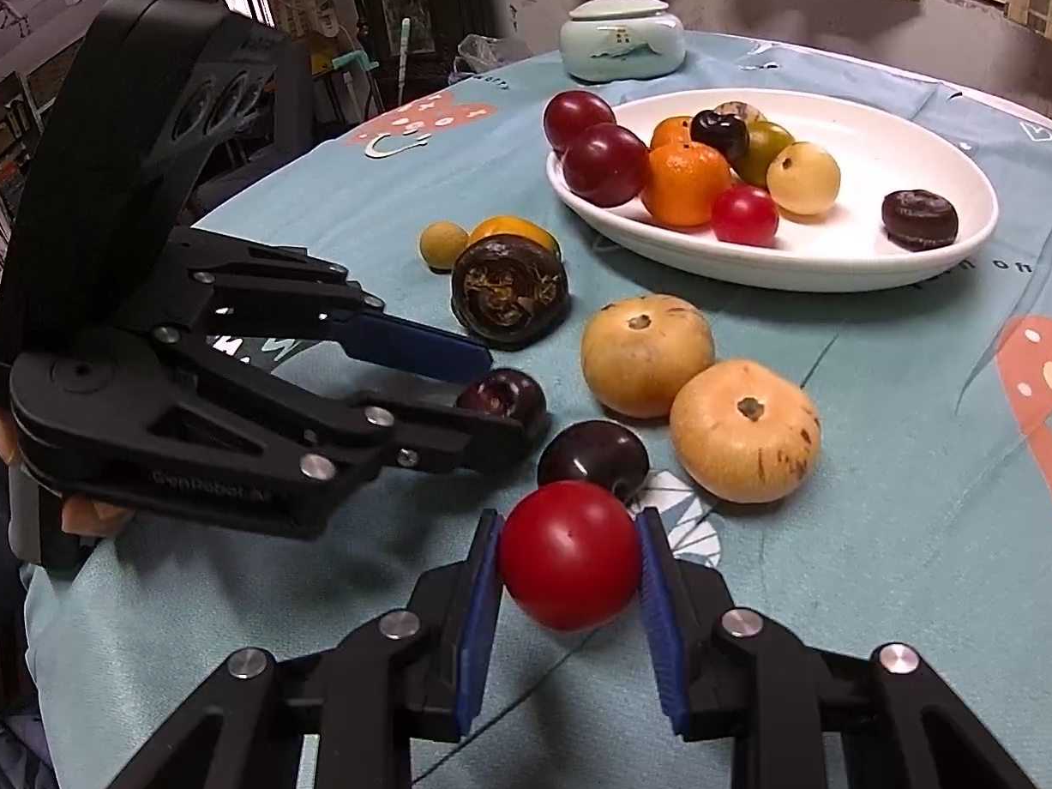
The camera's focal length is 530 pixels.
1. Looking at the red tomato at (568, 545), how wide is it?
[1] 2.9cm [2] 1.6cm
[1]
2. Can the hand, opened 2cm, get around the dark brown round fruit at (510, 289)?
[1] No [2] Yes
[1]
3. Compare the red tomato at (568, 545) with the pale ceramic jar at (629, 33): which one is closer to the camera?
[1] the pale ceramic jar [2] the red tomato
[2]
